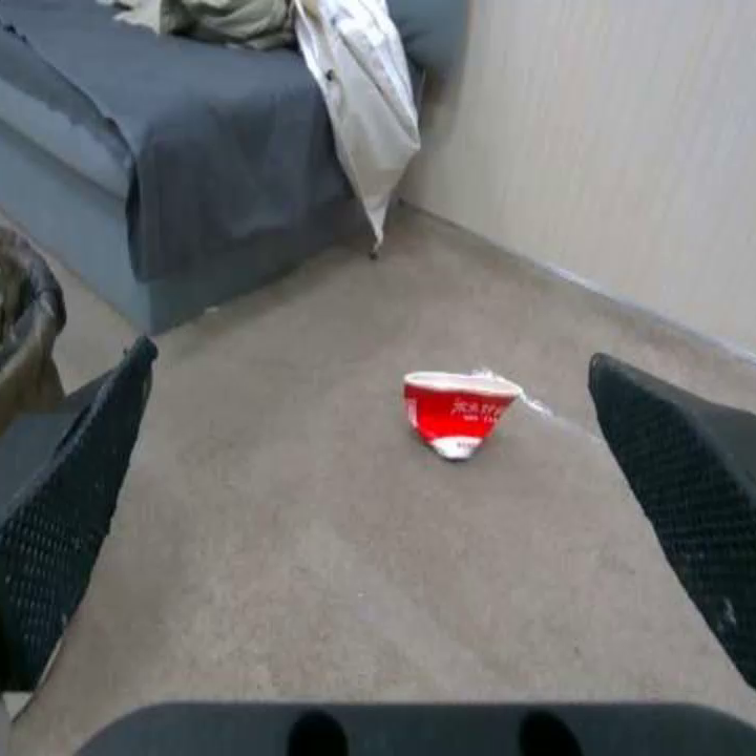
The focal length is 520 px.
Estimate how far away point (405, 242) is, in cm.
118.5
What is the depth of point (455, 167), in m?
1.231
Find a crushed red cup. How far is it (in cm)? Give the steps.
Location: (457, 410)
Endpoints: (407, 416), (501, 416)
Span in pixels = 501 - 407 = 94 px
True span ≈ 13.1 cm
Depth = focal length * true span / span in pixels = 520 * 13.1 / 94 = 72.5 cm
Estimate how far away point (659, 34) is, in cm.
92.5
